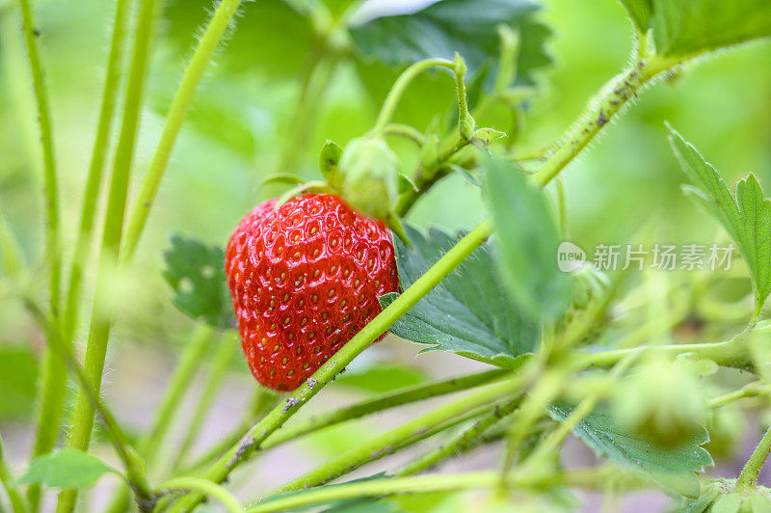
| the ripe red strawberry near x=305, y=283 physical width (cm) | 3.1 |
| the ripe red strawberry near x=305, y=283 z-depth (cm) | 19.9 |
